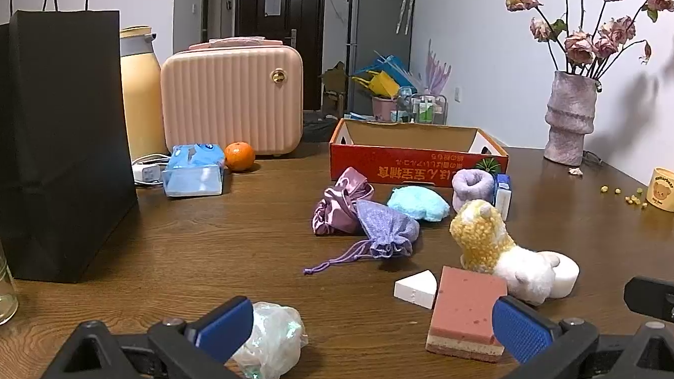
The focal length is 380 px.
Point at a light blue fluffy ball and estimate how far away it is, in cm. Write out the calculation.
Location: (421, 204)
Opposite edges: (393, 191), (447, 215)
Apparent size = √((447 - 393)² + (215 - 191)²) = 59 px
Actual size ≈ 8.7 cm
Depth = focal length · actual size / apparent size = 380 · 8.7 / 59 = 56.0 cm
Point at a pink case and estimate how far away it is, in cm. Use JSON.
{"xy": [221, 97], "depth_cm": 69.6}
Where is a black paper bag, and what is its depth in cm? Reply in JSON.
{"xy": [68, 185], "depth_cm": 34.3}
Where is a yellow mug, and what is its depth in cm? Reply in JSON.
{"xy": [667, 192], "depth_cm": 64.5}
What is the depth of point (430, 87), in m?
2.659
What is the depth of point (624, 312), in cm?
36.7
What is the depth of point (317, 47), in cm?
465.4
